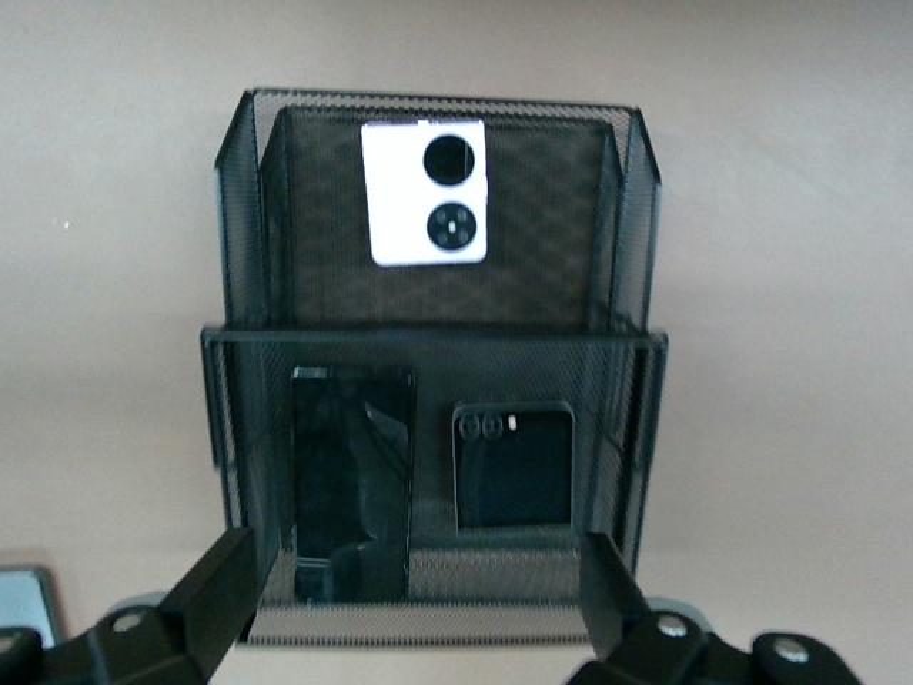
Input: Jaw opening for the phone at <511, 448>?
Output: 6.9 cm
